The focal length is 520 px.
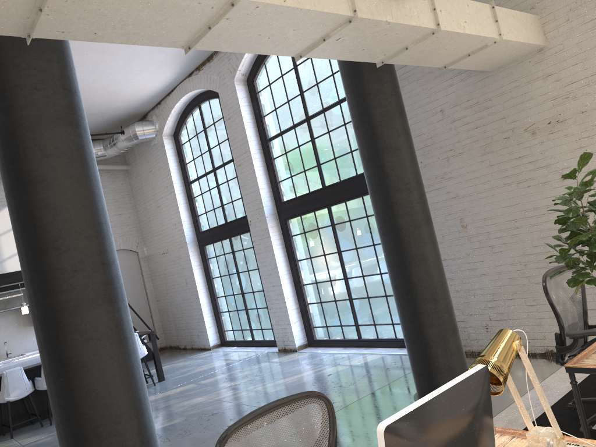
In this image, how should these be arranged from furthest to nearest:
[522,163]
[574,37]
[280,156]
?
[280,156] → [522,163] → [574,37]

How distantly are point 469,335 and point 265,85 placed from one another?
5222mm

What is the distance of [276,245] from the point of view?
877 centimetres

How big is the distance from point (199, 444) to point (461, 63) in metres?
4.48

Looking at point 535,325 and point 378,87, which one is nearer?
point 378,87

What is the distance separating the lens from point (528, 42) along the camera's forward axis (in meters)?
4.65

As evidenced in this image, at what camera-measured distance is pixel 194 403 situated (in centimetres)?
683

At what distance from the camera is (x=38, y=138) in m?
2.87

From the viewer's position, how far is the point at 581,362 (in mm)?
2720

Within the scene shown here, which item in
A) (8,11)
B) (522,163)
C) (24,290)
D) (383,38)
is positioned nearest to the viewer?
(8,11)

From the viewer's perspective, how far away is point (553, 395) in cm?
429

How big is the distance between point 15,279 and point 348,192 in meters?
5.70

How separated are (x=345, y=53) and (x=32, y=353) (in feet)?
29.8

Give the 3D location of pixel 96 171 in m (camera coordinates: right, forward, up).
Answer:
(-1.22, 3.13, 0.36)

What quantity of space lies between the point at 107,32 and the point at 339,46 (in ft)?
5.31

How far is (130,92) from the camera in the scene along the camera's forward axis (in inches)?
399

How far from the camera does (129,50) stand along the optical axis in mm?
8358

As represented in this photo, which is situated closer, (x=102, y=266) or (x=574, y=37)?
(x=102, y=266)

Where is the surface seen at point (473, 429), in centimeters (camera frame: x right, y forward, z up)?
(50, 146, -56)

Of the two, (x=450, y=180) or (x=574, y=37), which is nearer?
(x=574, y=37)

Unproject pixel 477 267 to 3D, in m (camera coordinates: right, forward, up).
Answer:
(2.02, 5.82, -0.41)

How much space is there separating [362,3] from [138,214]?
416 inches

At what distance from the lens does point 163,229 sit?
11875mm
